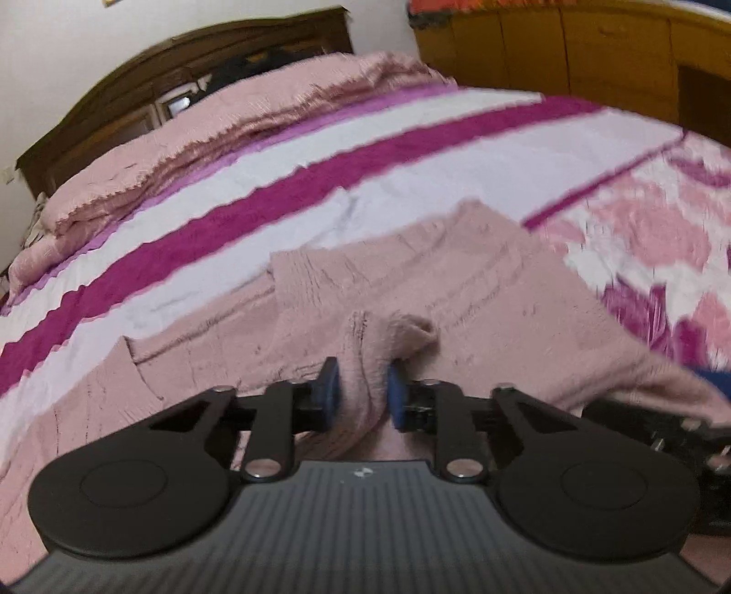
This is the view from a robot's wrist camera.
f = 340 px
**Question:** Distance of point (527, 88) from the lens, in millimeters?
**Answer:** Around 1341mm

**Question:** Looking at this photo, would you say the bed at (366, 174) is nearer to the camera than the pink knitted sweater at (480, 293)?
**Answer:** No

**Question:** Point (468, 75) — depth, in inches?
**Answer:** Around 64.8in

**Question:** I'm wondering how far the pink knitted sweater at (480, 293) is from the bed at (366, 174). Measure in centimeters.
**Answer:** Around 28.3cm

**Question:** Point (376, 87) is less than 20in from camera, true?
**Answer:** No

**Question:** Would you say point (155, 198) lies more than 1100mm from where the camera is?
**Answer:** No

